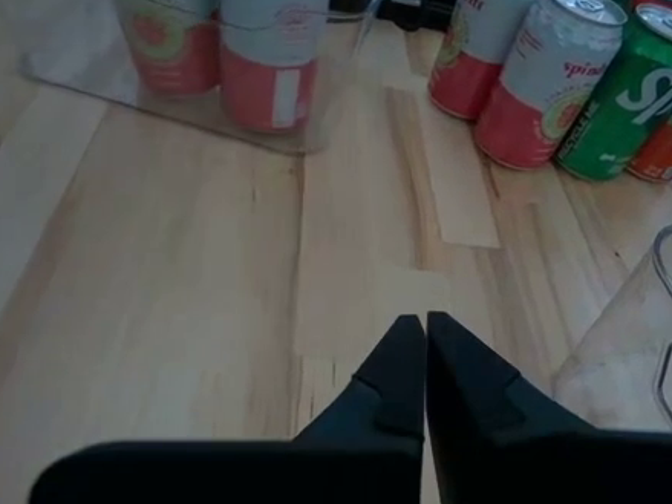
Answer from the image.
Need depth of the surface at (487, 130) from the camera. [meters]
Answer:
0.378 meters.
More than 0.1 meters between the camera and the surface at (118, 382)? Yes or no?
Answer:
Yes.
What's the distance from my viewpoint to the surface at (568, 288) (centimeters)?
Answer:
31.7 centimeters.
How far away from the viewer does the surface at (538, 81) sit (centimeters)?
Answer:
33.0 centimeters.
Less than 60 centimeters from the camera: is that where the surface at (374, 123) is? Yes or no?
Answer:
Yes.
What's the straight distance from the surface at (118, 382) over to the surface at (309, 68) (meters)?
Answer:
0.214 meters.
